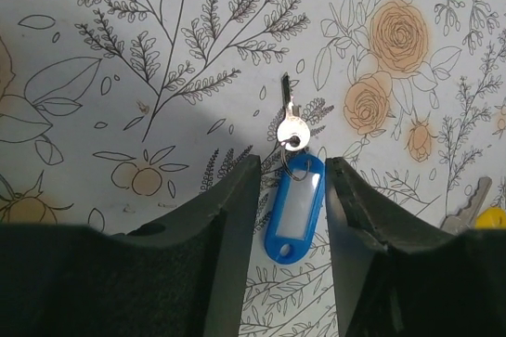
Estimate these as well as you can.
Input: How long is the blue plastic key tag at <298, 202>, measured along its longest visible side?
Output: ~48 millimeters.
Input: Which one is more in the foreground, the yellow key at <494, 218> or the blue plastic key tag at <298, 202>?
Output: The blue plastic key tag.
